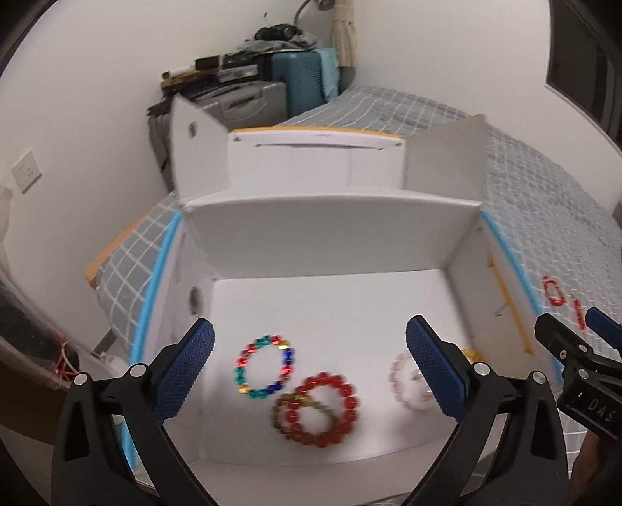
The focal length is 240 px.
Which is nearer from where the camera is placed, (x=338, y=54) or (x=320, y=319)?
(x=320, y=319)

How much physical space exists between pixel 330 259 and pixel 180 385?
224 millimetres

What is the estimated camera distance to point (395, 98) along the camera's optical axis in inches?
33.89

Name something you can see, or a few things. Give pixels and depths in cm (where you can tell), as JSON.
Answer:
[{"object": "red bead bracelet", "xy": [325, 409]}, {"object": "multicoloured bead bracelet", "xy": [264, 368]}, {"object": "white cardboard box", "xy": [331, 222], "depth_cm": 23.7}]

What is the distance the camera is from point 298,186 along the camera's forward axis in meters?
0.425

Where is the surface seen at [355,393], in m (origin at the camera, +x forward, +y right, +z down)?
(0.210, 0.047, 0.138)

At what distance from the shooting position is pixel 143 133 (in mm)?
578

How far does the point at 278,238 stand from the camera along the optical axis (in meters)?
0.247

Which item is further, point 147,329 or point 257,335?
point 257,335

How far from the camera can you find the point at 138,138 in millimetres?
574

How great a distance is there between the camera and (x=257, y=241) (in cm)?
24.8

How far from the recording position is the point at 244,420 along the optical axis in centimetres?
18.9

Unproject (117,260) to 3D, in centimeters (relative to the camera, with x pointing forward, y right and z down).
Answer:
(31.2, -32.6, 0.8)

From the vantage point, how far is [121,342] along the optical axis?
0.839 ft

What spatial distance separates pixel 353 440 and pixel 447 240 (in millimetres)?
255

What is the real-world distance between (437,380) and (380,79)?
51.03 inches

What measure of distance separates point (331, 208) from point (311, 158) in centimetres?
23.1

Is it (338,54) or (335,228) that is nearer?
(335,228)
